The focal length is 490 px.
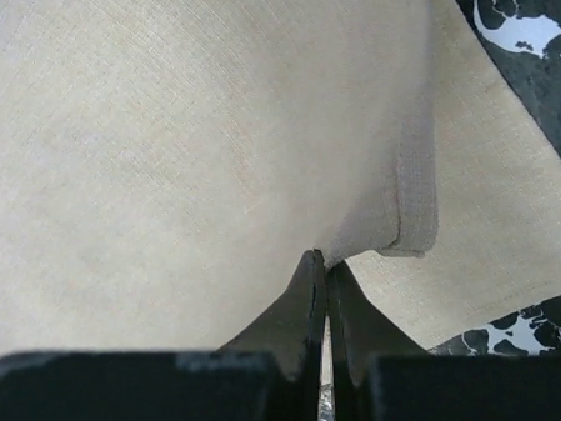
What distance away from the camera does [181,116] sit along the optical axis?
0.632 ft

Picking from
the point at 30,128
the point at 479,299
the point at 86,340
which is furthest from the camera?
the point at 86,340

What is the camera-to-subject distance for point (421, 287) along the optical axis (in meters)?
0.243

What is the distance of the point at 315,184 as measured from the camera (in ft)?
0.622

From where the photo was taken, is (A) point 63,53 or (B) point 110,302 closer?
(A) point 63,53

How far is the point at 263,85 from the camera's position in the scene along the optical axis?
180mm

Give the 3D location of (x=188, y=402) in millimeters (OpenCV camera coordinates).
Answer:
(-6, 12, 32)

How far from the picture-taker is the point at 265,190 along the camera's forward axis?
0.198 metres

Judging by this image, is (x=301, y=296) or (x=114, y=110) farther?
(x=114, y=110)

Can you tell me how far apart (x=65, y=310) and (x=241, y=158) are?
131 millimetres

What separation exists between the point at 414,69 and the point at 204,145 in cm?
8.5

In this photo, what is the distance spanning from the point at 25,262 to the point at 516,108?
0.764ft

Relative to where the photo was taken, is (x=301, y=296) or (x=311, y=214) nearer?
(x=301, y=296)

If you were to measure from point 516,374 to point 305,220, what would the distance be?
0.551ft

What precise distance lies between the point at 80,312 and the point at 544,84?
0.239 meters

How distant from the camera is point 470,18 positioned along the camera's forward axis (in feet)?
0.592

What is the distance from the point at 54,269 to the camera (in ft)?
0.798

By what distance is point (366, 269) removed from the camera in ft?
0.805

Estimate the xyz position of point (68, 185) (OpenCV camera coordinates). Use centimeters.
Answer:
(-9.1, -1.1, 22.0)

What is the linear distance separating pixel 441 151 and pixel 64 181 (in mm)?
163

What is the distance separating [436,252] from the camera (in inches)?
9.10

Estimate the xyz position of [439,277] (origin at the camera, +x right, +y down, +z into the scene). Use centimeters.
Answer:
(7.9, 3.4, 23.7)

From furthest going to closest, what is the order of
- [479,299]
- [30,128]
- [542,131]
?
[479,299]
[30,128]
[542,131]
